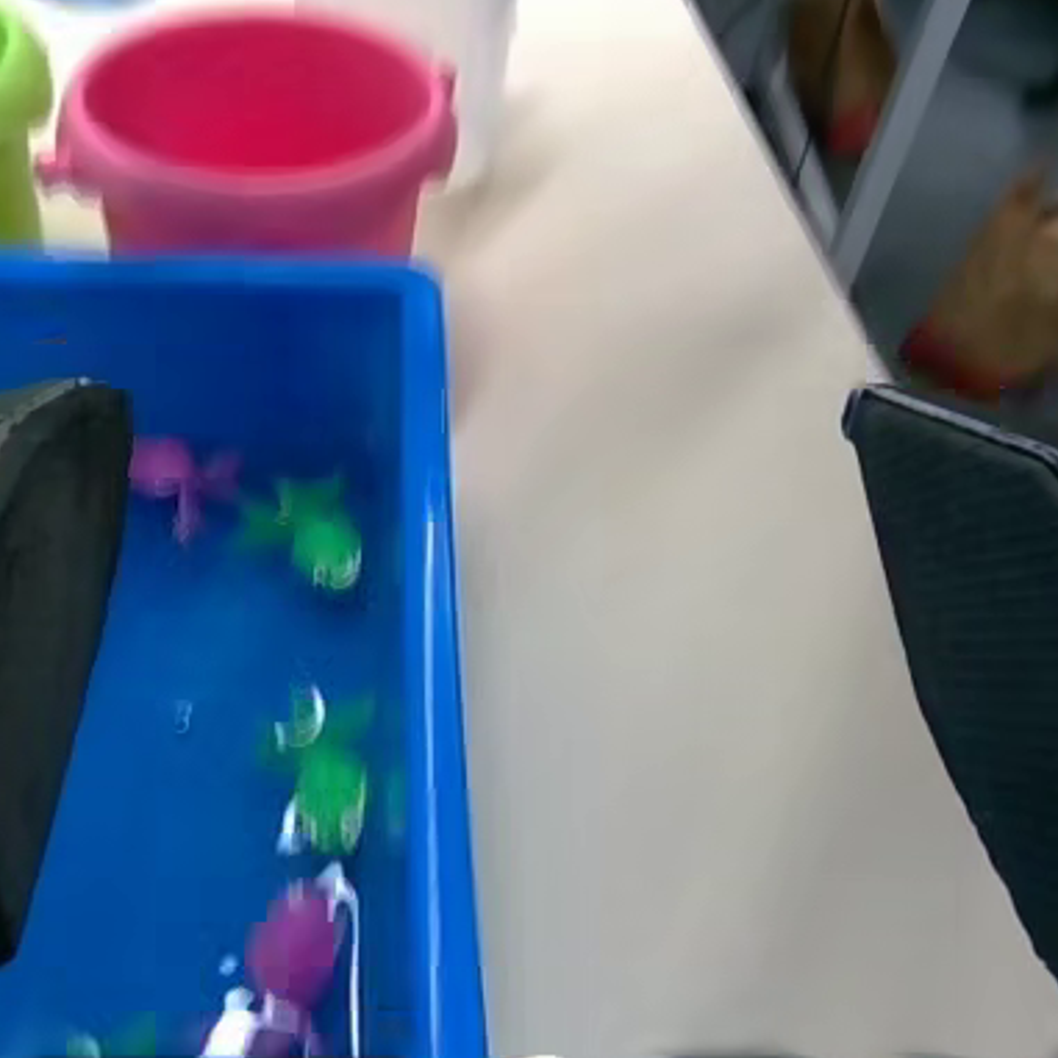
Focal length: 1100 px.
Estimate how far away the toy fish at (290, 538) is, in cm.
27.2
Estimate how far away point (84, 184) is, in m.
0.282
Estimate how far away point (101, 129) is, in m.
0.305
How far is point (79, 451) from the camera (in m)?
0.081
